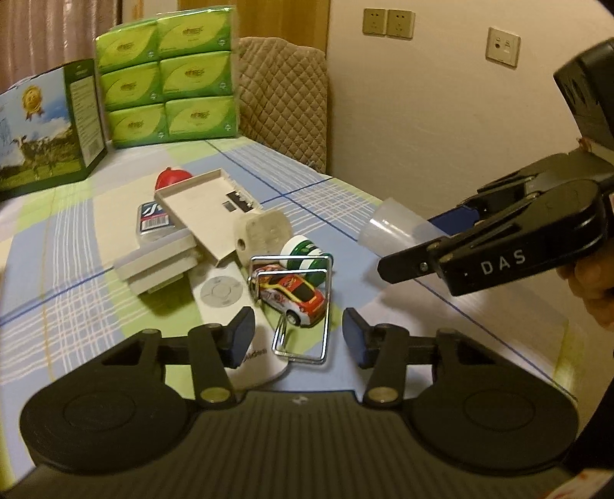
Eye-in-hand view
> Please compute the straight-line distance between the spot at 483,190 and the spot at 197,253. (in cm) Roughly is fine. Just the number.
22
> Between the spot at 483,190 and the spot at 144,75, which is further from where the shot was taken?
spot at 144,75
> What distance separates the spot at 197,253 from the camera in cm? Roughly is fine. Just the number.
21
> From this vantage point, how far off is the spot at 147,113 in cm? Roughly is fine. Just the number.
43
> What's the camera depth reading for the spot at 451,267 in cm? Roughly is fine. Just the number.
12
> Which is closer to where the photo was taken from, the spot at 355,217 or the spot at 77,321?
spot at 77,321
